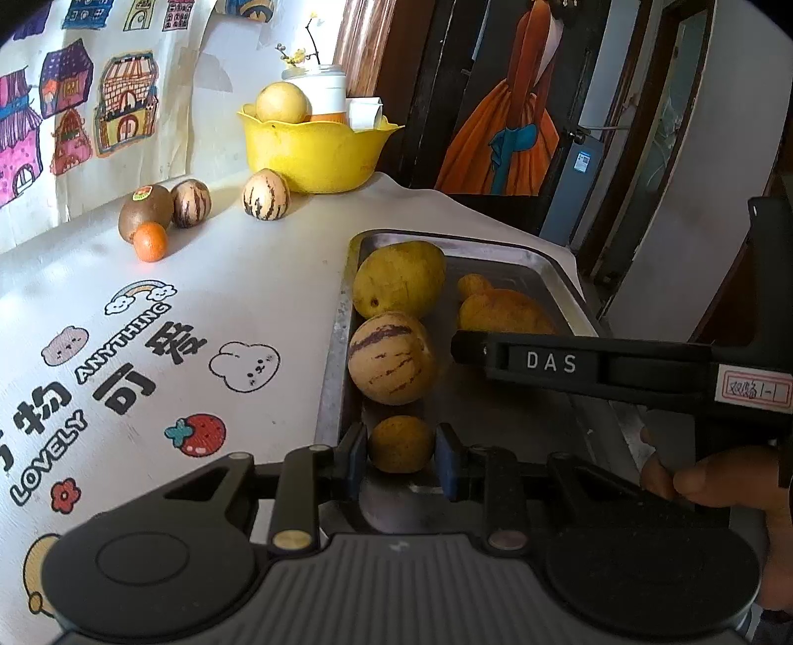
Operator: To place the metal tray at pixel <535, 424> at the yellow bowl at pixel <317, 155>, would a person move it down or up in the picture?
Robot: up
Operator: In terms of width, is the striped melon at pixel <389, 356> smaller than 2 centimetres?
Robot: no
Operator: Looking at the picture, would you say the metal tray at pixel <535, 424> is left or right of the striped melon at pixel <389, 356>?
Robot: right
